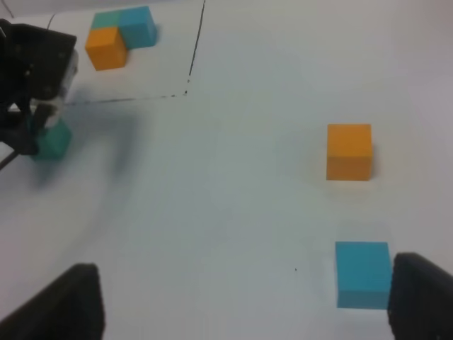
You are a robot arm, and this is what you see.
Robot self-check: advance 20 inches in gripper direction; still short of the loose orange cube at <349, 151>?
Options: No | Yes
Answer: No
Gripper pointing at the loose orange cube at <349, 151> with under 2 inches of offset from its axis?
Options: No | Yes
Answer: No
